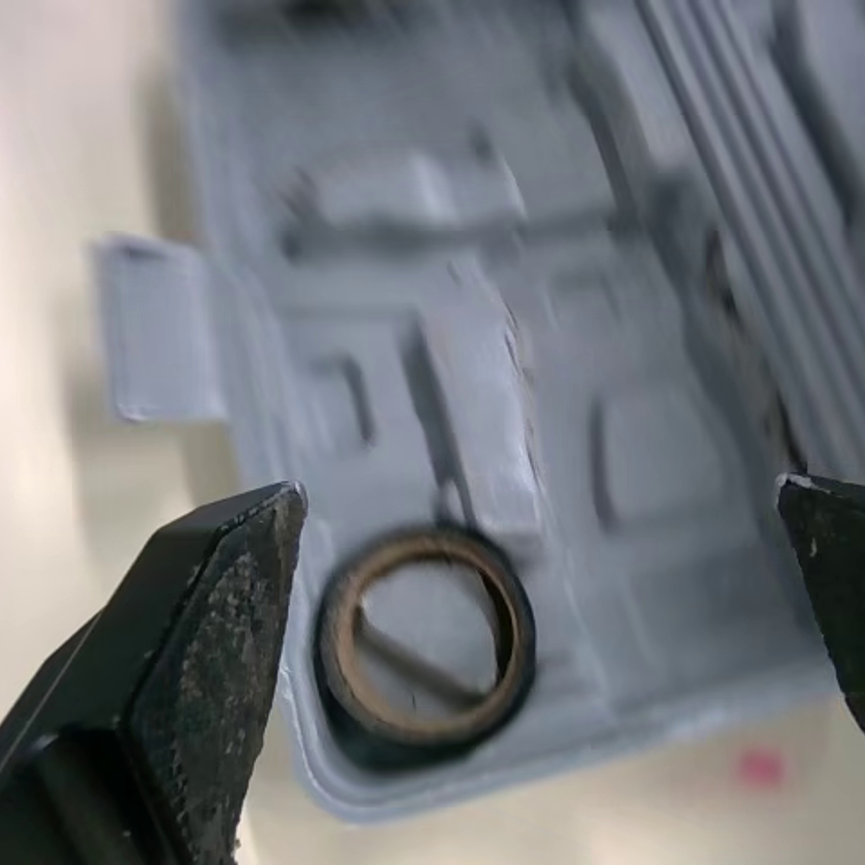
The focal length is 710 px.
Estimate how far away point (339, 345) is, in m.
0.16
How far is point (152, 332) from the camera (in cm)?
15.1
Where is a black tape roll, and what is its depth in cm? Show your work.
Position in the image: (381, 737)
Endpoints: (393, 532), (455, 756)
Size in pixels = sqrt((455 - 393)^2 + (756 - 532)^2) = 232 px
Physical size ≈ 4.3 cm
Distance from the camera = focal length * physical size / size in pixels = 710 * 4.3 / 232 = 13.2 cm
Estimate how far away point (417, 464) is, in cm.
14.9
